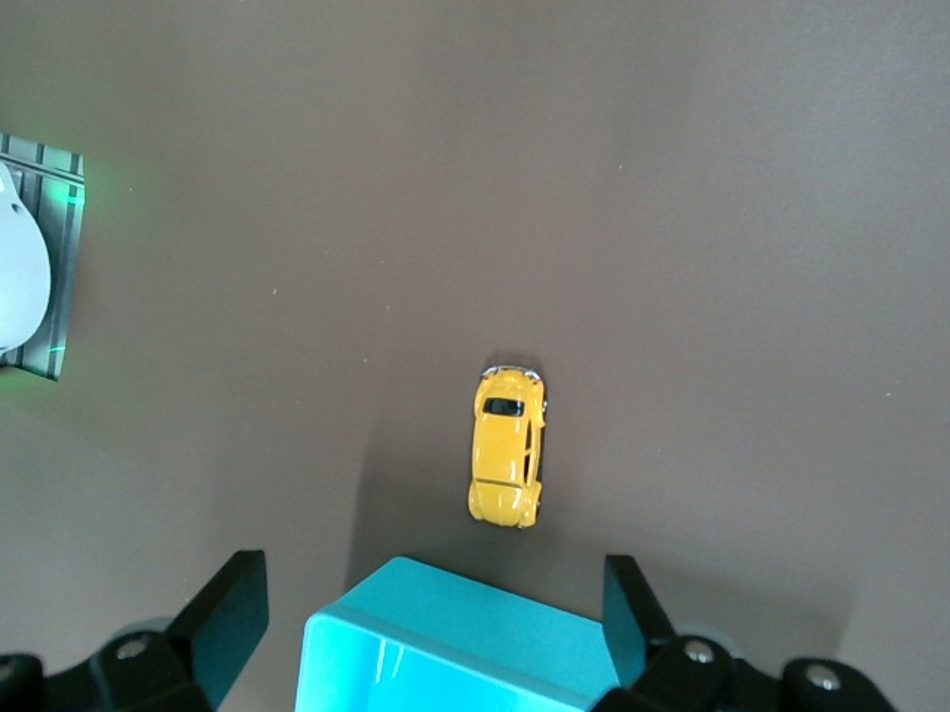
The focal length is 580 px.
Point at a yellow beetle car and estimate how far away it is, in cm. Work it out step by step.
Pixel: (509, 399)
Edges: (503, 526), (512, 366)
Apparent span = √((512 − 503)² + (526 − 366)²) = 160 px
Physical span ≈ 10.6 cm
Distance = focal length × physical span ÷ apparent span = 580 × 10.6 ÷ 160 = 38.4 cm
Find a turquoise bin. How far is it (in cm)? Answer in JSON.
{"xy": [420, 638], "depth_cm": 32.7}
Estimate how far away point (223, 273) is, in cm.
44.6
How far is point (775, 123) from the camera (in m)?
0.326
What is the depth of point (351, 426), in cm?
42.9
